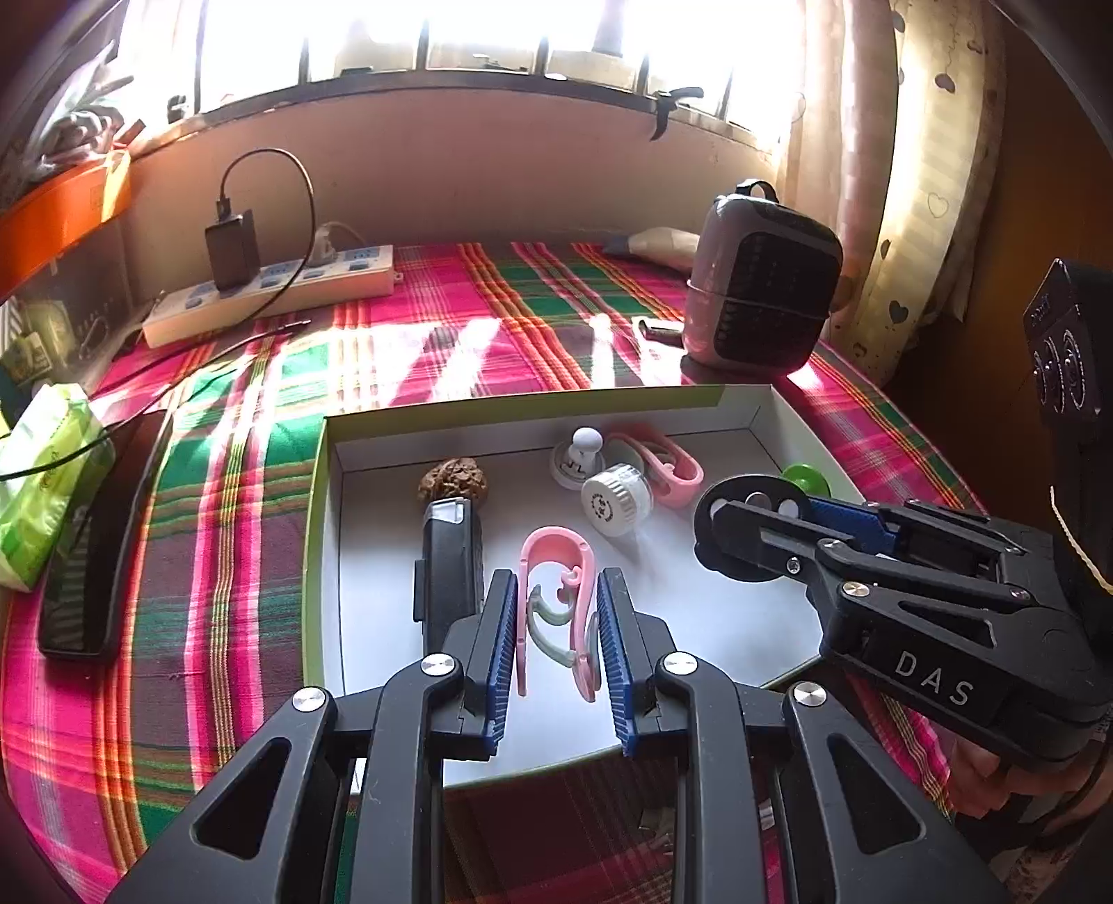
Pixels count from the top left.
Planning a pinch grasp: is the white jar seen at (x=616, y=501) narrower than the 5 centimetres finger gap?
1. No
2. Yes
2.
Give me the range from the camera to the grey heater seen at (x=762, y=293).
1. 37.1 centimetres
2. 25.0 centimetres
2.
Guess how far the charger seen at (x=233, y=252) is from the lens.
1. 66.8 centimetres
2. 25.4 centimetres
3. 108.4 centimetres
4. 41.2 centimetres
2.
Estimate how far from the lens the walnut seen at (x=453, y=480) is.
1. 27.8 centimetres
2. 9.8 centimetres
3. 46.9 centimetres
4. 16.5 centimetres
4.
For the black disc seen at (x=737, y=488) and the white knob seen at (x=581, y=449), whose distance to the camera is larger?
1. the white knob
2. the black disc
1.
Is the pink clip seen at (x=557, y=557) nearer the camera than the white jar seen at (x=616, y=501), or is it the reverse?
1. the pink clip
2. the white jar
1.
